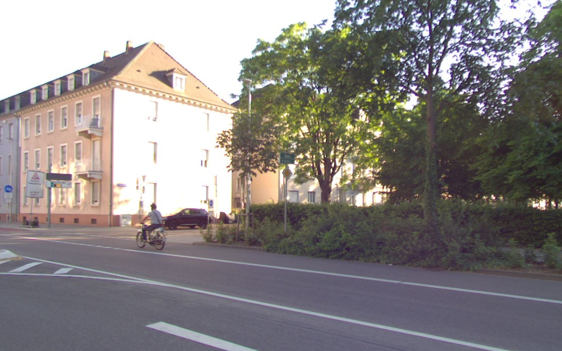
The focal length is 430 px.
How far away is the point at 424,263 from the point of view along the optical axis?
37.2 ft

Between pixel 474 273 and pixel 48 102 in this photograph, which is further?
pixel 48 102

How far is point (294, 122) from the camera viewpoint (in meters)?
26.9

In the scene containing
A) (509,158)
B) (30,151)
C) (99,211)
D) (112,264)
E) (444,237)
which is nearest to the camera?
(112,264)

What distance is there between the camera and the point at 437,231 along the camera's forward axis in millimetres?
12164

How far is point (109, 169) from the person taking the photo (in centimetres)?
3537

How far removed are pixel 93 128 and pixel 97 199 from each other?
5.71m

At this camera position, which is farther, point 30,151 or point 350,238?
point 30,151

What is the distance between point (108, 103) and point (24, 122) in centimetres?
1709

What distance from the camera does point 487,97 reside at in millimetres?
12742

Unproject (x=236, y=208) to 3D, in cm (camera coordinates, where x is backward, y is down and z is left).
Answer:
(-5179, 382, 524)

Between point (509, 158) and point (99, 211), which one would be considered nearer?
point (509, 158)

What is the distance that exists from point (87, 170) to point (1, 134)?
75.4 feet

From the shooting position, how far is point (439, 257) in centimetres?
1126

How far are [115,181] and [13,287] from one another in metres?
28.1

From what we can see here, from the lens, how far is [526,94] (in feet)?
40.3

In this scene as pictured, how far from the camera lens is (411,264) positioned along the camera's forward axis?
1158 centimetres

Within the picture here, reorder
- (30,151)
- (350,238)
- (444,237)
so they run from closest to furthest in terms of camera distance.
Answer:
1. (444,237)
2. (350,238)
3. (30,151)

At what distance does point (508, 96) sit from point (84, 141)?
117 feet

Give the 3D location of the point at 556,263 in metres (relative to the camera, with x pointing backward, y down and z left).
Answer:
(-10.63, 2.20, -7.11)

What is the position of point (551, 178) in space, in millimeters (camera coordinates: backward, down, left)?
(-16039, 92, -10430)

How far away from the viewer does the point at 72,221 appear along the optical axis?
38967mm

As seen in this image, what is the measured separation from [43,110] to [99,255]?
3543 centimetres
